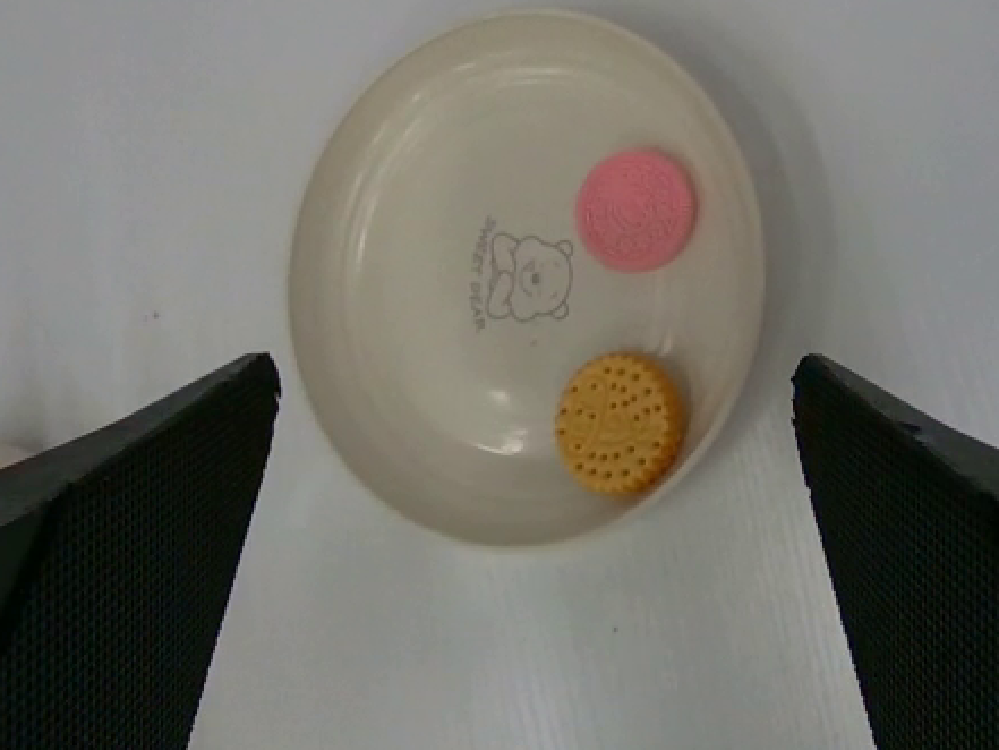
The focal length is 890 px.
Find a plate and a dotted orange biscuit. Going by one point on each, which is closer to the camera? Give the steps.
Plate: at (447, 180), depth ≈ 35.7 cm
Dotted orange biscuit: at (624, 418), depth ≈ 29.8 cm
Depths: 29.8 < 35.7
Closer: dotted orange biscuit
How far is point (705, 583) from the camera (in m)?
0.301
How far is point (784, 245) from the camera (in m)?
0.302
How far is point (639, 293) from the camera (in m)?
0.317
